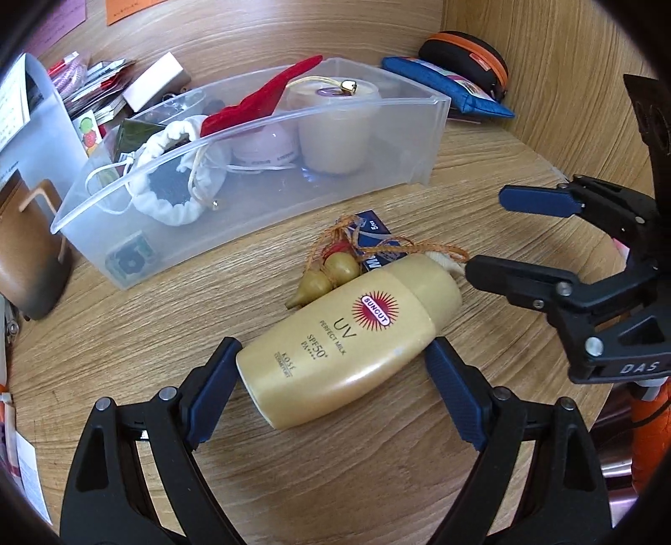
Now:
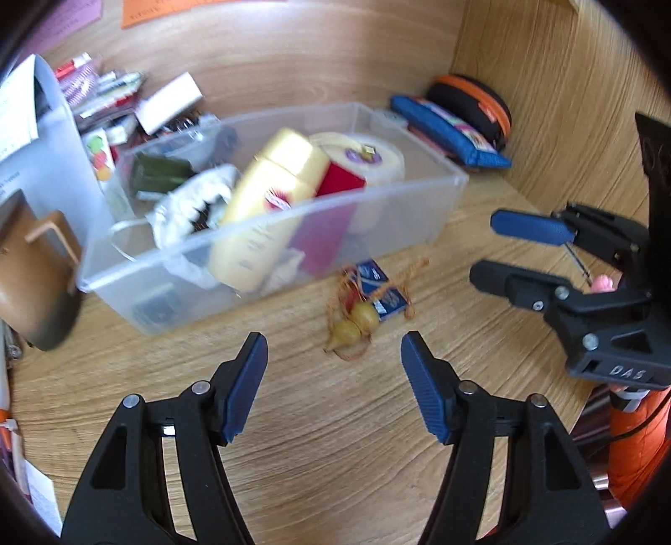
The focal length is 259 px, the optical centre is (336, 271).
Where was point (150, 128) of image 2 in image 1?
[138, 107]
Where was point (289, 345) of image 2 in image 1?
[255, 286]
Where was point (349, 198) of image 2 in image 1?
[304, 113]
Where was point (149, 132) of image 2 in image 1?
[136, 110]
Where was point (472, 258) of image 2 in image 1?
[473, 198]
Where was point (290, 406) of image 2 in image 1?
hidden
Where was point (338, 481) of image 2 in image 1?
[300, 452]
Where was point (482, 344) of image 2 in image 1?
hidden
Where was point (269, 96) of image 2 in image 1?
[255, 67]
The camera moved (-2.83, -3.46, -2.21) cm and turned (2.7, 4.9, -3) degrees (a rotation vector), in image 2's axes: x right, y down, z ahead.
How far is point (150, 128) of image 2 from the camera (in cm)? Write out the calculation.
In image 1: (138, 107)
Lens distortion: too large to triangulate
Depth ≈ 18.5 cm
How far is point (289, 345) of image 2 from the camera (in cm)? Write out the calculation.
In image 1: (255, 286)
Lens distortion: small
With the camera's turn undone = (255, 286) rotated by (-2.7, -4.9, 3) degrees = (229, 294)
Parallax in x = 229 - 289 = -60 px
Pixels from centre = 229 - 336 = -107 px
Depth = (focal length · move right - pixels from centre · move ahead) / parallax = (259 · (-2.83) - (-107) · (-2.21)) / (-60) = (-732.97 - 236.47) / (-60) = -969.44 / (-60) = 16.2 cm
